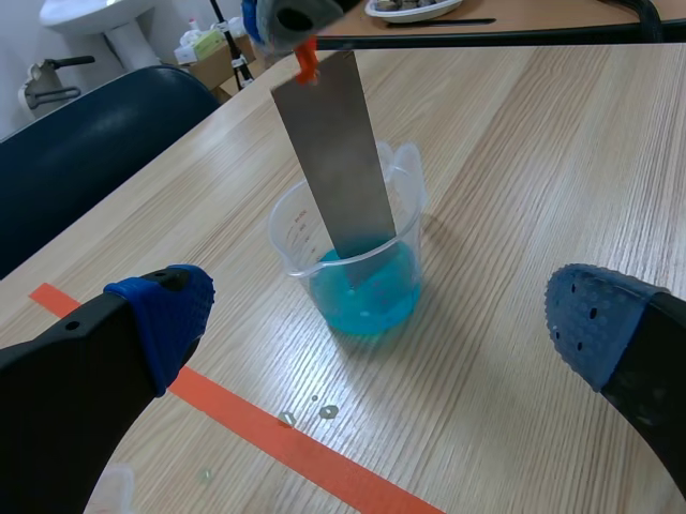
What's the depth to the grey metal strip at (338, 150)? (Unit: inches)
8.5 inches
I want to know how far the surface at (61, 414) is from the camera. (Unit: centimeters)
6.8 centimeters
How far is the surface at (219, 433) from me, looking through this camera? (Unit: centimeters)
26.7 centimeters
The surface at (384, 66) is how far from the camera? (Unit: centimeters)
58.9 centimeters
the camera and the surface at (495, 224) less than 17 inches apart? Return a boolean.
true
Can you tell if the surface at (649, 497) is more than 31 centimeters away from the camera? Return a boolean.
false
